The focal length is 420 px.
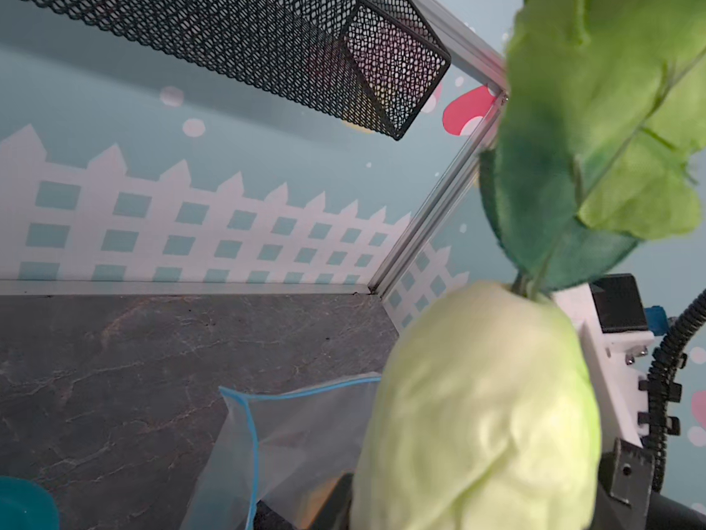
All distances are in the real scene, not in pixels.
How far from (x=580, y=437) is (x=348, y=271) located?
2.390 ft

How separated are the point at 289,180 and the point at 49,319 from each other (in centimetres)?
27.7

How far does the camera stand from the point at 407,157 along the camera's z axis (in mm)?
648

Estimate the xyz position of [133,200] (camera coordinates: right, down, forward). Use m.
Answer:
(-0.228, -0.066, 0.535)

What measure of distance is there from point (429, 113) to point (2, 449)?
0.55m

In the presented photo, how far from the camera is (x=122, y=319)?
21.30 inches

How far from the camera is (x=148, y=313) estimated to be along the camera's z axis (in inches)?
22.08

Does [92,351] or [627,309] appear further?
[92,351]

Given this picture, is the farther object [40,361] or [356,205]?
[356,205]

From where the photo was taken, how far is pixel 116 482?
0.43 meters

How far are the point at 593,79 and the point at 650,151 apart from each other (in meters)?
0.02

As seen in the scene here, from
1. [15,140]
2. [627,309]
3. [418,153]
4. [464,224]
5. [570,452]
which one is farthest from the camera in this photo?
[464,224]

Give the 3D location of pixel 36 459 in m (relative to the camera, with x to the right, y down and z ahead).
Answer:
(-0.245, 0.147, 0.418)

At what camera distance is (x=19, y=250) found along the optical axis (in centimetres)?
52.6

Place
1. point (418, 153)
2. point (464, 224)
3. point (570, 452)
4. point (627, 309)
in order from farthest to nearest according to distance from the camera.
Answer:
point (464, 224), point (418, 153), point (627, 309), point (570, 452)

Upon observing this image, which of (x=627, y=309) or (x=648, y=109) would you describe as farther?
(x=627, y=309)

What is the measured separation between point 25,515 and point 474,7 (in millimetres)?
596

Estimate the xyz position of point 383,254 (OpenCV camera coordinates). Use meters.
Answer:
(0.065, -0.019, 0.798)

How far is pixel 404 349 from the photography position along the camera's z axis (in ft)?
0.25

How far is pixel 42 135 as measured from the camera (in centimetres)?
45.7

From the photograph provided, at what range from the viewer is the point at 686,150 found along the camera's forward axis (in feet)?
0.21

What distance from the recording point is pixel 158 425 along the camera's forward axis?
1.557ft

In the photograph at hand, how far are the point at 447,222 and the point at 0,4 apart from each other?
22.12 inches
